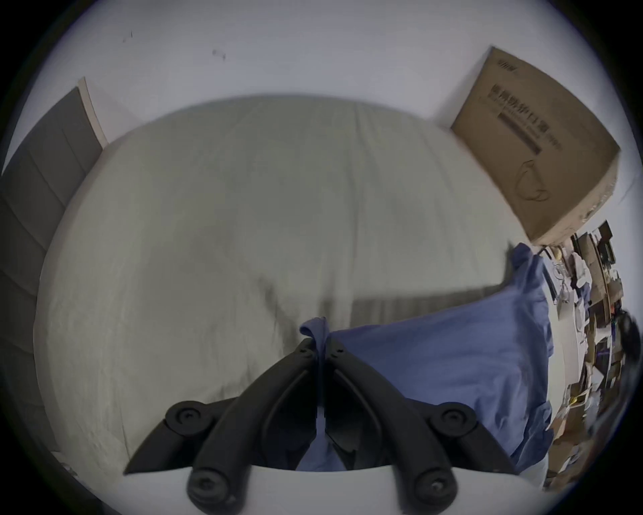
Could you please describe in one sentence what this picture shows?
A black two-fingered gripper holds a piece of blue fabric over a bed with a pale greenish sheet, with a cardboard box near the wall and a cluttered area off to the right.
Judging from the image, how far is the green bedsheet at 226,225 from the point at 435,366? Use inches. Format: JSON
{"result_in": 11.8}
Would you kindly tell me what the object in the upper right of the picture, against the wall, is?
It is a brown cardboard box with dark printing on it.
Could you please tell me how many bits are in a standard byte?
Eight bits
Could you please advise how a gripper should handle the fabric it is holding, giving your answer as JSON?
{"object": "fabric", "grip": "pinch firmly near an edge or corner", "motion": "lift slowly and smoothly", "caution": "avoid snagging or overstretching the cloth"}
what is distance of point 228,385 to the camera
Use inches. Format: JSON
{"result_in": 5.7}
Hey, which is nearer the camera, the point at 435,366 or the green bedsheet at 226,225? Format: JSON
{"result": "point at 435,366"}
Report the depth value at point 418,297. Use inches. Format: JSON
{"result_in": 8.3}
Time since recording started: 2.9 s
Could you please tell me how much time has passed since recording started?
2.9 seconds have passed since recording started.
